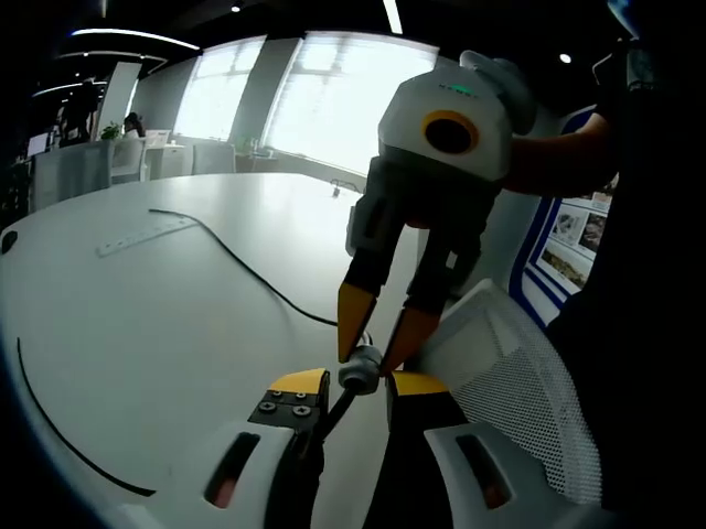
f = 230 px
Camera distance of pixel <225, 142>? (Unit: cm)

280.2

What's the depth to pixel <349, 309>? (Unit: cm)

13.6

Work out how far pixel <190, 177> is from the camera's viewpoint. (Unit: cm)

91.0

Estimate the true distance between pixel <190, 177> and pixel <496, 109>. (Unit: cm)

129.9

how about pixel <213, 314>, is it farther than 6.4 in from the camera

Yes.

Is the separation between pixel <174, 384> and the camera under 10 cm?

No.

